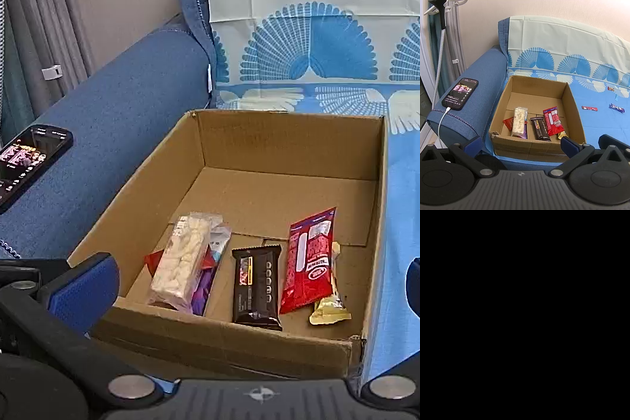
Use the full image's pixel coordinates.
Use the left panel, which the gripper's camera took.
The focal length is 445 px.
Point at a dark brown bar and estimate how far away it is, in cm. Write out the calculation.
Location: (257, 284)
Edges: (234, 287), (278, 287)
Apparent size = 278 − 234 = 44 px
Actual size ≈ 4.7 cm
Depth = focal length × actual size ÷ apparent size = 445 × 4.7 ÷ 44 = 47.5 cm
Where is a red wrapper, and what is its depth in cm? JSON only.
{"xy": [310, 266], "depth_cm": 44.9}
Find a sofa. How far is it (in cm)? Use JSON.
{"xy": [125, 113], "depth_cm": 63.2}
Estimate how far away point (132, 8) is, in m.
1.12
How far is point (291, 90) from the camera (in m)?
0.89
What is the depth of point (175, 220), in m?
0.58
